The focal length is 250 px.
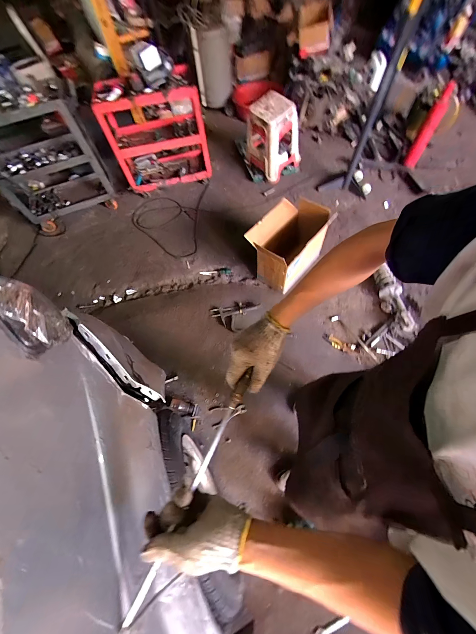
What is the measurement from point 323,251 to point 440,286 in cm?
169.2

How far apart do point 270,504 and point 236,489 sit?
0.565ft

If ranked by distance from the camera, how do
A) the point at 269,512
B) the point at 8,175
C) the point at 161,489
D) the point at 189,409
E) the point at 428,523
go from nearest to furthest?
1. the point at 428,523
2. the point at 161,489
3. the point at 269,512
4. the point at 189,409
5. the point at 8,175

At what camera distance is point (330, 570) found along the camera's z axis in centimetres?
29.9

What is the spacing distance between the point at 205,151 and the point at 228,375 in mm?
2370

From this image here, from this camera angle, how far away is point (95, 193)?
2333mm

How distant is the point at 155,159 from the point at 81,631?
2886 millimetres

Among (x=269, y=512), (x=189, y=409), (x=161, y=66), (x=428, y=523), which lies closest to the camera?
(x=428, y=523)

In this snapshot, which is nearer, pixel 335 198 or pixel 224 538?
pixel 224 538

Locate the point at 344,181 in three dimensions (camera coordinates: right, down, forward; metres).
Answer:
(0.915, -1.173, 2.170)

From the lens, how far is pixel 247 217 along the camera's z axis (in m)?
2.405

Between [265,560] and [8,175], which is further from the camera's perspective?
[8,175]

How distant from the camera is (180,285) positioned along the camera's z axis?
199.9cm

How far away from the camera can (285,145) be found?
2.247 metres

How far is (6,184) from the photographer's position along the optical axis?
2.049 m

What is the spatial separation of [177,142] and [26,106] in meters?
1.042

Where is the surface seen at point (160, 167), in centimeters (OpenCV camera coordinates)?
(-76.4, -146.9, 247.9)

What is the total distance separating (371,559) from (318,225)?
1.588m

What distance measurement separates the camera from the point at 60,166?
1918 millimetres

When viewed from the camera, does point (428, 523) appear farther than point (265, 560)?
No

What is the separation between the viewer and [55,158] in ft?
6.100

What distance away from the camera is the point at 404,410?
26.0cm

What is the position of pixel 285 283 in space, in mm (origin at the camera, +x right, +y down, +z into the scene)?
(323, -231, 1716)
